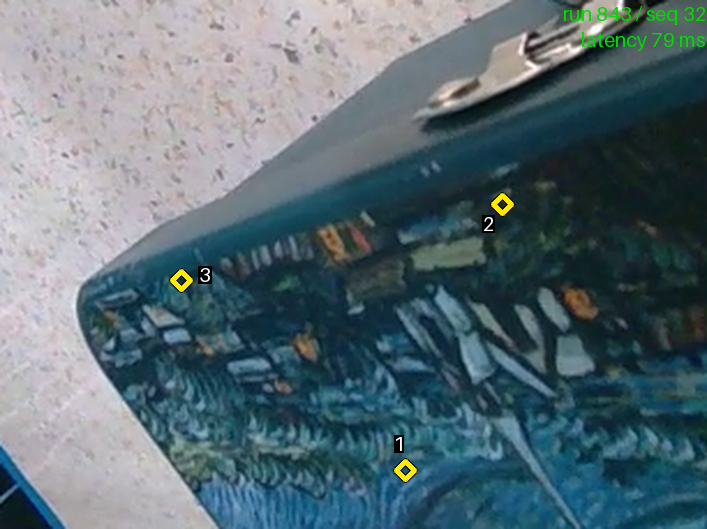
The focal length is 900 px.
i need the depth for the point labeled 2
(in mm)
~66 millimetres.
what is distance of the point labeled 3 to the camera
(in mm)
~99 millimetres.
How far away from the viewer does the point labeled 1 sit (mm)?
~93 millimetres.
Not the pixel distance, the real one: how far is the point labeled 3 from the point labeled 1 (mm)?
~31 millimetres.
